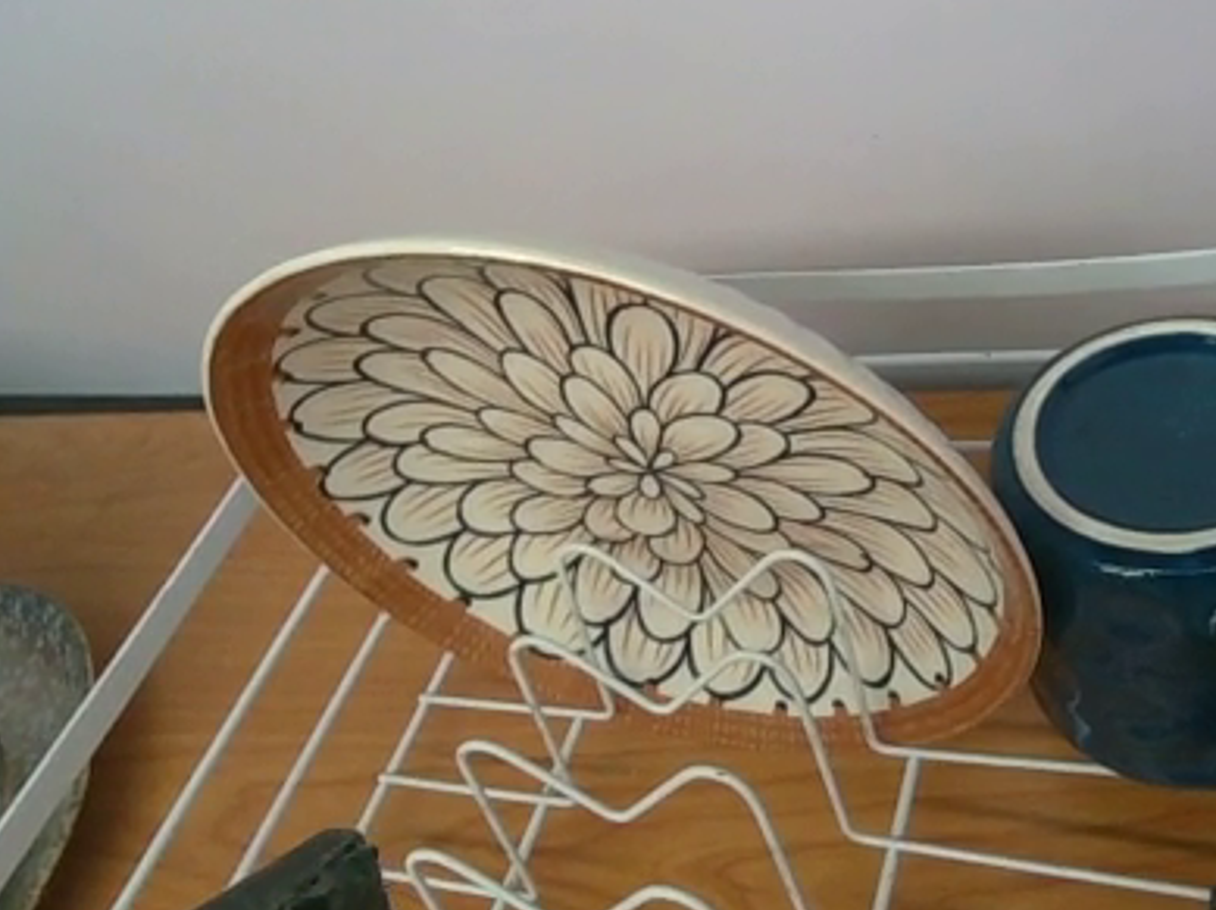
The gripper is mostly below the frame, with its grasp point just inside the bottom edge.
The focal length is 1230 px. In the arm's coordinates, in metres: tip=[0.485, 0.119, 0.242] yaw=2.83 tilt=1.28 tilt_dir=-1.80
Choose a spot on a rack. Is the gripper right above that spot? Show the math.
Rack: at (489, 758)
Going straight down, the gripper lands: below the picture
Offset right in the picture ≈ -0.174 m
Offset up in the picture ≈ 0.177 m
Picture right, in the arm's axes = (cos(yaw), sin(yaw)) = (cos(2.83), sin(2.83)) = (-0.952, 0.307)
Picture up, in the arm's axes = (-sin(yaw), cos(yaw)) = (-0.307, -0.952)
Move = offset right × picture right + offset up × picture up = -0.174 × (-0.952, 0.307) + 0.177 × (-0.307, -0.952) = (0.111, -0.222) m
Target = tip + move = (0.485, 0.119) + (0.111, -0.222) = (0.596, -0.103) m
Length of the move = √(0.111² + (-0.222)²) = 0.248 m
Lined up (within 0.02 m)? 0.248 ≥ 0.02, so no
